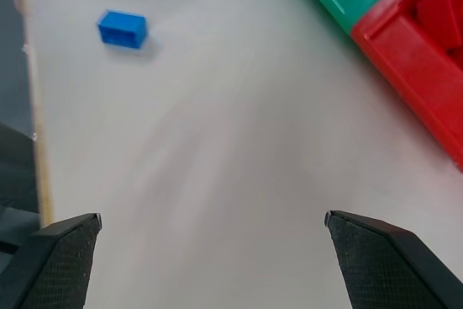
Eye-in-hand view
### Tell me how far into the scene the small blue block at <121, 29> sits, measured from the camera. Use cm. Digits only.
24.1

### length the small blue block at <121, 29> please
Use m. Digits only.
0.035

